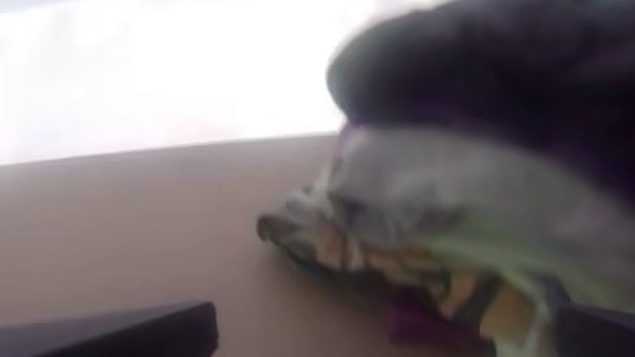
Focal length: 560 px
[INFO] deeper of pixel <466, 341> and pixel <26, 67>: pixel <26, 67>
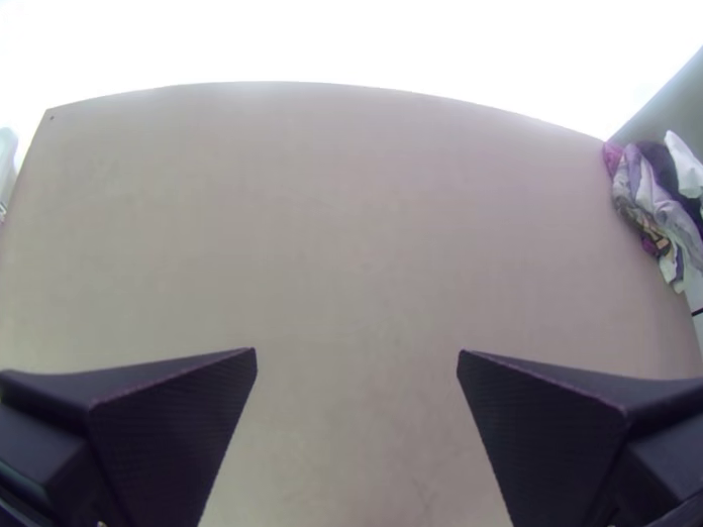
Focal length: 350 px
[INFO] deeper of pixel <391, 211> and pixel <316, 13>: pixel <316, 13>
